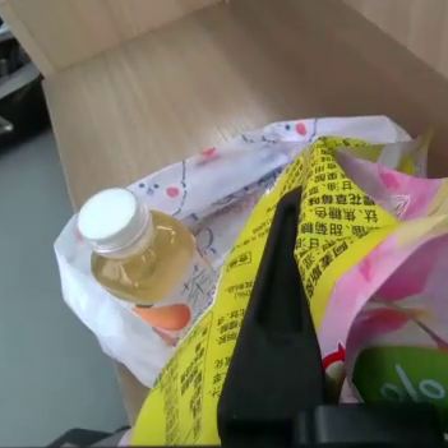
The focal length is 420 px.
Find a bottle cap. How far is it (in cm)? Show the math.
Pixel: (112, 216)
Opposite edges: (85, 239), (139, 201)
Span in pixels = sqrt((139 - 85)^2 + (239 - 201)^2) = 66 px
True span: about 3.7 cm
Depth = focal length * true span / span in pixels = 420 * 3.7 / 66 = 23.5 cm
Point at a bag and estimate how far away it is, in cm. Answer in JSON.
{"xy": [206, 190], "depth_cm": 42.5}
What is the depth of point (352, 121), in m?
0.38
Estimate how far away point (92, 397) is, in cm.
108.4
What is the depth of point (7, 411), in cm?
109.6
